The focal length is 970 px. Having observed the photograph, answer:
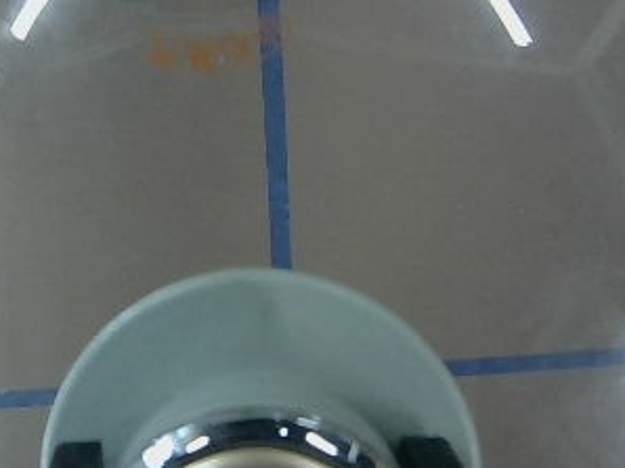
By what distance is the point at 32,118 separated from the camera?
0.388 meters

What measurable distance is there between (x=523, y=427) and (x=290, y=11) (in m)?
0.207

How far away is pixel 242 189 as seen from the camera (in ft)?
1.485

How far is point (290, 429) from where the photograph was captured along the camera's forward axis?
0.141 meters

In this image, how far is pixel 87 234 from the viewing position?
1.401ft

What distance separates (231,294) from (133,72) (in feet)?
0.887

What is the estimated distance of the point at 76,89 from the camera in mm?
387

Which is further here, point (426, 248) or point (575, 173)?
point (426, 248)

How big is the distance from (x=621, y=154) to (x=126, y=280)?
221 mm

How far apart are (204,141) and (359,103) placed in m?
0.072

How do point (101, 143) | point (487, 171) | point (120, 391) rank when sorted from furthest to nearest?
1. point (487, 171)
2. point (101, 143)
3. point (120, 391)

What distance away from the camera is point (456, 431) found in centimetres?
16.5

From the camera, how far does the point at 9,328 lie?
419 millimetres

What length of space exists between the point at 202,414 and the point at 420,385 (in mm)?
39

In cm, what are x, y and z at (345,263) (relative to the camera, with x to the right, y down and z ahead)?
(1.5, 1.4, 47.3)

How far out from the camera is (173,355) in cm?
16.1

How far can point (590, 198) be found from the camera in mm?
439

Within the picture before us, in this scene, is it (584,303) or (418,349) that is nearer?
(418,349)

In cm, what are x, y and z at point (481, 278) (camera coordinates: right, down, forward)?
(7.8, 2.0, 47.1)

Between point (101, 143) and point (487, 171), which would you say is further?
point (487, 171)

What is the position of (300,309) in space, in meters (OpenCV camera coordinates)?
(-0.002, 0.012, 0.164)

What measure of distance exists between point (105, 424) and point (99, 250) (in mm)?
282

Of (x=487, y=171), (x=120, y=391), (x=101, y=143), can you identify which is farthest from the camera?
(x=487, y=171)
